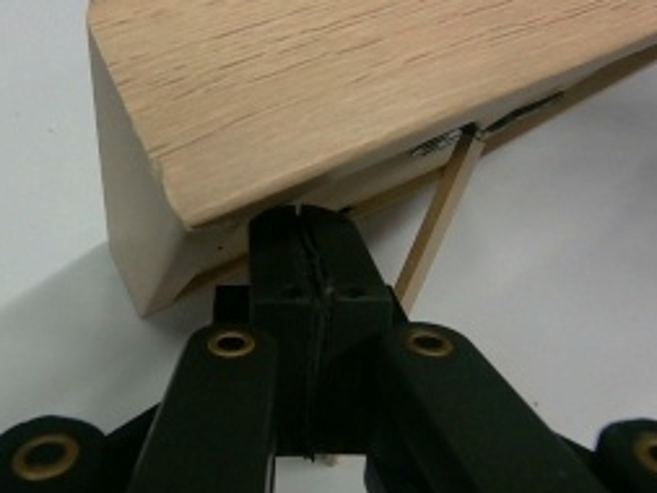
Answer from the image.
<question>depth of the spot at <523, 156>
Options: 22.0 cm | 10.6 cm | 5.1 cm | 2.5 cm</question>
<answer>22.0 cm</answer>
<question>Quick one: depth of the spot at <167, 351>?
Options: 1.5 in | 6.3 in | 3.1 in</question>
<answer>6.3 in</answer>
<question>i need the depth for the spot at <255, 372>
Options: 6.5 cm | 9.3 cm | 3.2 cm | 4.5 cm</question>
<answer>6.5 cm</answer>
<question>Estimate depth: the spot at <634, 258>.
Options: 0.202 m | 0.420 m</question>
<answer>0.202 m</answer>
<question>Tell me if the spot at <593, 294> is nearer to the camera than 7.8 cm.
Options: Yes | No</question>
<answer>No</answer>
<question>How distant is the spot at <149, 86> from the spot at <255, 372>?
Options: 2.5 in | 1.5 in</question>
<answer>1.5 in</answer>
